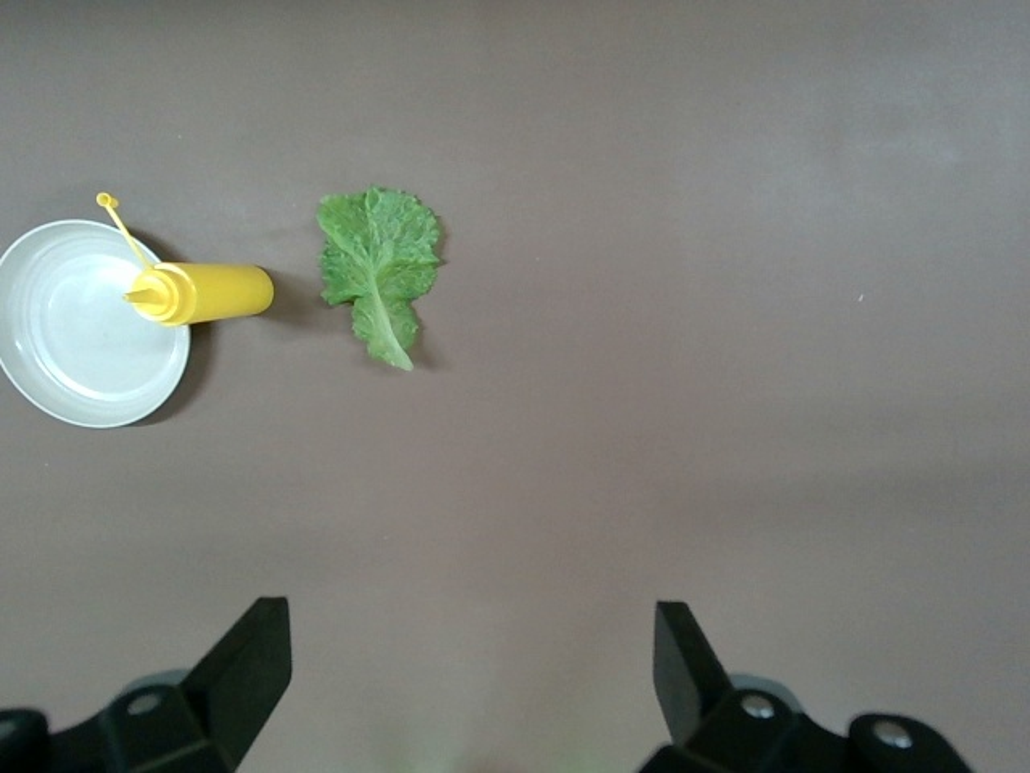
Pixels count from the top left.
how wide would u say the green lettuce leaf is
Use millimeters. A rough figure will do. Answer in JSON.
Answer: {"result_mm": 104}
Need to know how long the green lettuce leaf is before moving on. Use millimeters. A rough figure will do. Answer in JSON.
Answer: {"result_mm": 156}
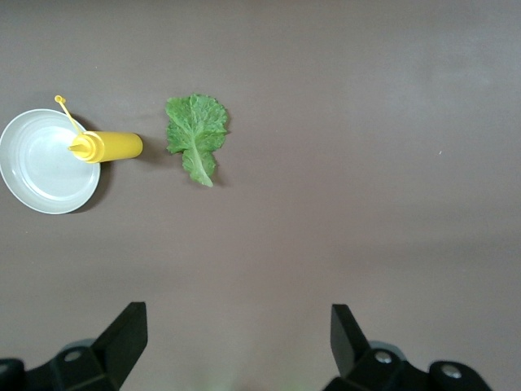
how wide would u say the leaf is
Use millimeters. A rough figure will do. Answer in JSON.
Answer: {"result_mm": 106}
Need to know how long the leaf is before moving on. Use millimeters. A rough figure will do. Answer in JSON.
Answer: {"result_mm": 153}
